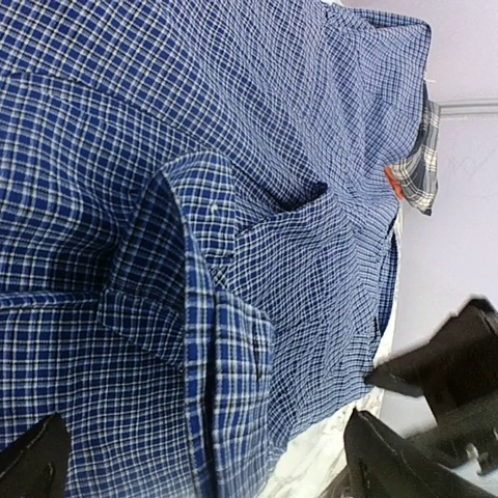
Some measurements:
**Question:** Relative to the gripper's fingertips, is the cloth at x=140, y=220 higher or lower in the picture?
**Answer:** higher

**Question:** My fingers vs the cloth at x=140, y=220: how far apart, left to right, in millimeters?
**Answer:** 23 millimeters left

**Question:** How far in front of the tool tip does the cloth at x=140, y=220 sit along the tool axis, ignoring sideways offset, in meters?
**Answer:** 0.049 meters

